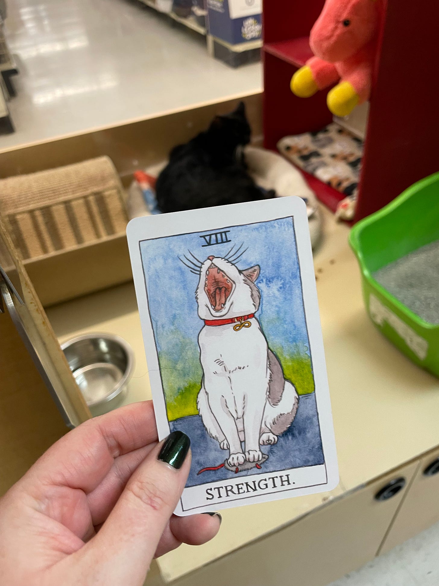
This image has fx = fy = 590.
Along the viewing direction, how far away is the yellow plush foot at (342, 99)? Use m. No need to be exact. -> approx. 1.15 m
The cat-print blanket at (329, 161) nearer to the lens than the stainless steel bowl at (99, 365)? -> nope
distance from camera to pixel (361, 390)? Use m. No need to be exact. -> approx. 1.06 m
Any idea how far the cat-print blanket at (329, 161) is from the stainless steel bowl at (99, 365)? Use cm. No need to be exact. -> approx. 78 cm
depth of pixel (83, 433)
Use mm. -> approx. 785 mm
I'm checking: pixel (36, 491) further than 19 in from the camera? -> yep
